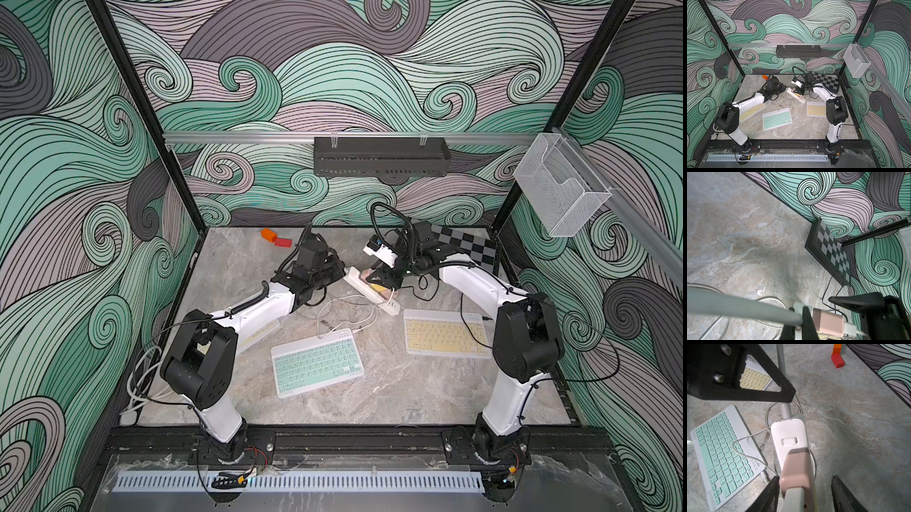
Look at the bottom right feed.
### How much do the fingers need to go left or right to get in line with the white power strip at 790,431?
0.015 m to the left, more or less.

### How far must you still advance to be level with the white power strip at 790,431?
0.025 m from the fingertips.

